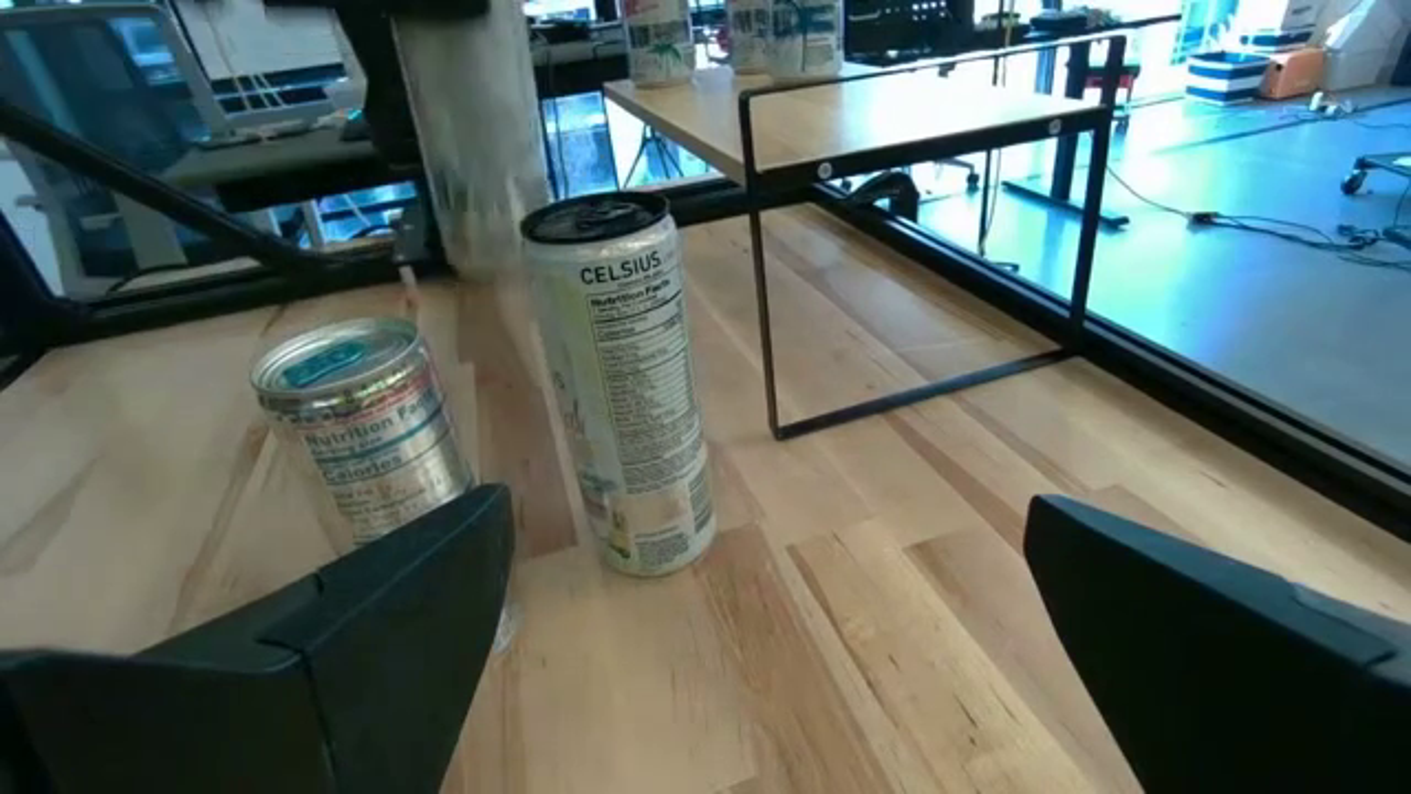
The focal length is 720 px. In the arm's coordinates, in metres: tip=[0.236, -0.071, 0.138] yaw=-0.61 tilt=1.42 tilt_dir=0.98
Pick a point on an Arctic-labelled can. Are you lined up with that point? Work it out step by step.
Arctic-labelled can: pixel (600, 239)
Where the gripper would land if it went straight down: below the image
Gap right in the image ≈ -0.050 m
Gap up in the image ≈ 0.148 m
Image right, in the arm's axes = (cos(yaw), sin(yaw)) = (cos(-0.61), sin(-0.61)) = (0.820, -0.573)
Image up, in the arm's axes = (-sin(yaw), cos(yaw)) = (0.573, 0.820)
Move = gap right * image right + gap up * image up = -0.050 * (0.820, -0.573) + 0.148 * (0.573, 0.820) = (0.044, 0.150) m
Target = tip + move = (0.236, -0.071) + (0.044, 0.150) = (0.280, 0.079) m
Length of the move = sqrt(0.044^2 + 0.150^2) = 0.156 m
Lined up (within 0.02 m)? 0.156 >= 0.02, so no
